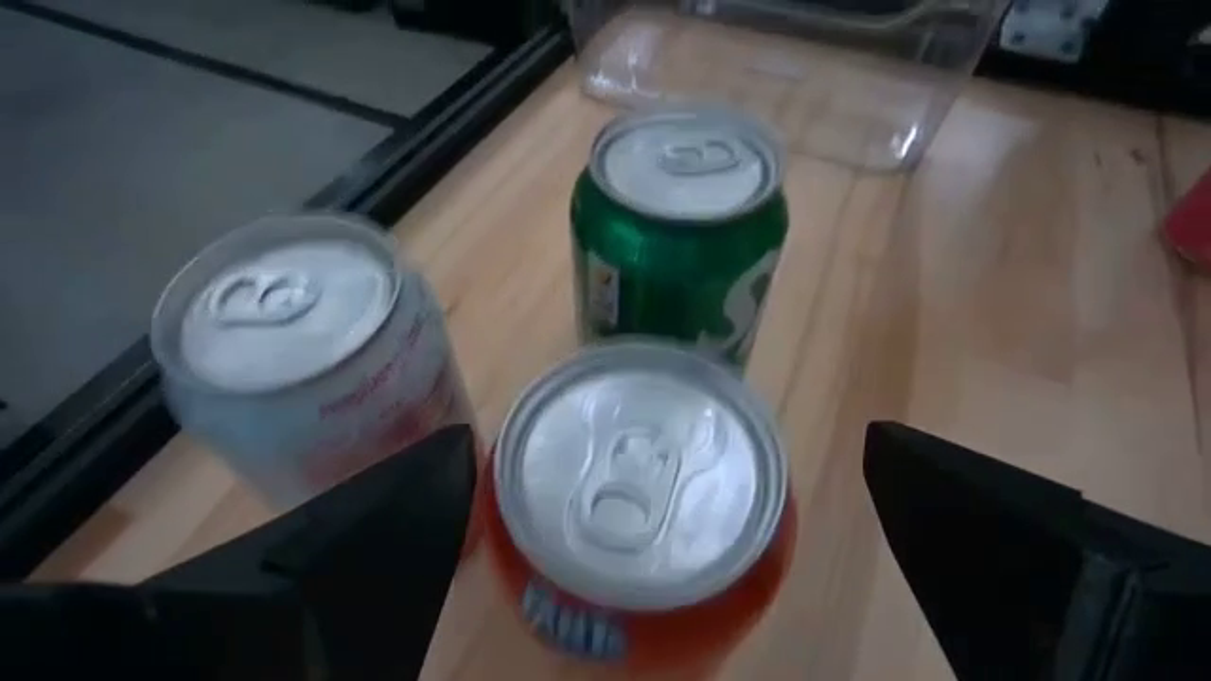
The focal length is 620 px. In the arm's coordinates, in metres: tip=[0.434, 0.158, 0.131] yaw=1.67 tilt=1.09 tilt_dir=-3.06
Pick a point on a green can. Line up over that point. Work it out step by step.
Green can: at (678, 201)
Spot straight below the gripper: (665, 460)
Offset right in the image ≈ 0.008 m
Offset up in the image ≈ 0.075 m
Image right, in the arm's axes = (cos(yaw), sin(yaw)) = (cos(1.67), sin(1.67)) = (-0.099, 0.995)
Image up, in the arm's axes = (-sin(yaw), cos(yaw)) = (-0.995, -0.099)
Move = offset right · image right + offset up · image up = 0.008 · (-0.099, 0.995) + 0.075 · (-0.995, -0.099) = (-0.075, 0.001) m
New position = tip + move = (0.434, 0.158) + (-0.075, 0.001) = (0.359, 0.159) m
Distance to move = √((-0.075)² + 0.001²) = 0.075 m
Already lined up (within 0.02 m)? 0.075 ≥ 0.02, so no
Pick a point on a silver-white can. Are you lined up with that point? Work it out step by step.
Silver-white can: at (299, 343)
Spot straight below the gripper: (665, 460)
Offset right in the image ≈ -0.076 m
Offset up in the image ≈ 0.028 m
Image right, in the arm's axes = (cos(yaw), sin(yaw)) = (cos(1.67), sin(1.67)) = (-0.099, 0.995)
Image up, in the arm's axes = (-sin(yaw), cos(yaw)) = (-0.995, -0.099)
Move = offset right · image right + offset up · image up = -0.076 · (-0.099, 0.995) + 0.028 · (-0.995, -0.099) = (-0.020, -0.078) m
New position = tip + move = (0.434, 0.158) + (-0.020, -0.078) = (0.414, 0.080) m
Distance to move = √((-0.020)² + (-0.078)²) = 0.081 m
Lined up (within 0.02 m)? 0.081 ≥ 0.02, so no
